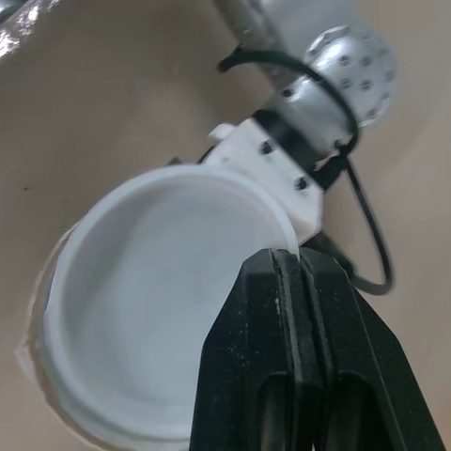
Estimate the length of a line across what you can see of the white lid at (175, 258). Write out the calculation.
Real span: about 6.9 cm
Opposite edges: (87, 408), (227, 170)
Span in pixels = sqrt((227 - 87)^2 + (408 - 170)^2) = 276 px
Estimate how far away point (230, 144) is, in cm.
14.0
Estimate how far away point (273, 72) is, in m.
0.20
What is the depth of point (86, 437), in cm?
8.7
